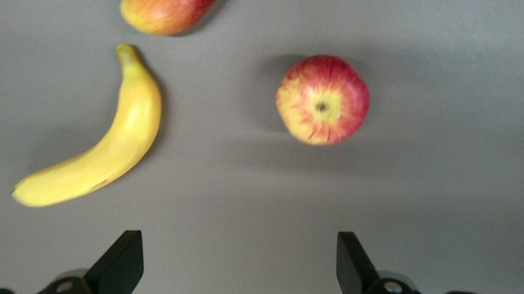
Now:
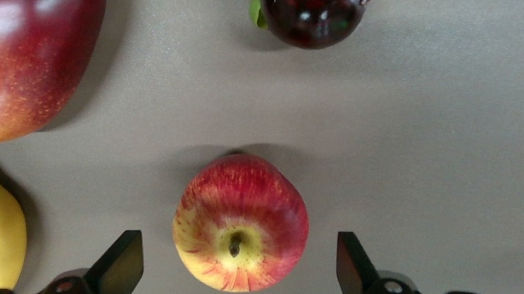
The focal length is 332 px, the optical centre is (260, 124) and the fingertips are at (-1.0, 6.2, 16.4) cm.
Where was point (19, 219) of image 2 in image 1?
[158, 95]
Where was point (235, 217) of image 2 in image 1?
[326, 84]
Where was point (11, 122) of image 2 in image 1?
[181, 16]
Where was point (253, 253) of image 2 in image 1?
[333, 112]
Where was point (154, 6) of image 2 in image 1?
out of view
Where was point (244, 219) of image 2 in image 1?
[331, 86]
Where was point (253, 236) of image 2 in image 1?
[334, 100]
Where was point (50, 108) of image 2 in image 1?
[202, 11]
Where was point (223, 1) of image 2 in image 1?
out of view
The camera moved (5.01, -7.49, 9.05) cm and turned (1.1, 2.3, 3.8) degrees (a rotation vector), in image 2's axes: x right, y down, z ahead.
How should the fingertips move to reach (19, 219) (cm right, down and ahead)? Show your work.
In image 1: (158, 95)
Lens distortion: small
With the camera's turn undone = (158, 95) rotated by (-1.1, -2.3, -3.8) degrees = (142, 108)
Shift in x = 142 - 19 = 123 px
Pixels from centre = 142 - 260 = -118 px
Depth = (focal length * move right - pixels from centre * move ahead) / shift = (332 * 5.01 - (-118) * 9.05) / 123 = (1663.32 - (-1067.9)) / 123 = 2731.22 / 123 = 22.2 cm
Right of the camera ~ -16.3 cm
Down from the camera ~ 6.4 cm
Offset = (right, down, depth) - fingertips = (-16.3, 6.4, 22.2) - (-1.0, 6.2, 16.4) = (-15.3, 0.2, 5.8) cm
Between the fingers? no
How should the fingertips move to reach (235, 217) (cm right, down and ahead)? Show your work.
In image 1: (326, 84)
Lens distortion: small
With the camera's turn undone = (326, 84) rotated by (-1.1, -2.3, -3.8) degrees = (310, 87)
Shift in y = 87 - 217 = -130 px
Pixels from centre = 87 - 124 = -37 px
Depth = (focal length * move down - pixels from centre * move ahead) / shift = (332 * (-7.49) - (-37) * 9.05) / (-130) = (-2486.68 - (-334.85)) / (-130) = -2151.83 / (-130) = 16.6 cm
Right of the camera = (x - centre x) * depth / focal length = (235 - 260) * 16.6 / 332 = -1.3 cm
Down from the camera = (y - centre y) * depth / focal length = (217 - 124) * 16.6 / 332 = 4.7 cm
Offset = (right, down, depth) - fingertips = (-1.3, 4.7, 16.6) - (-1.0, 6.2, 16.4) = (-0.3, -1.5, 0.2) cm
Between the fingers? maybe
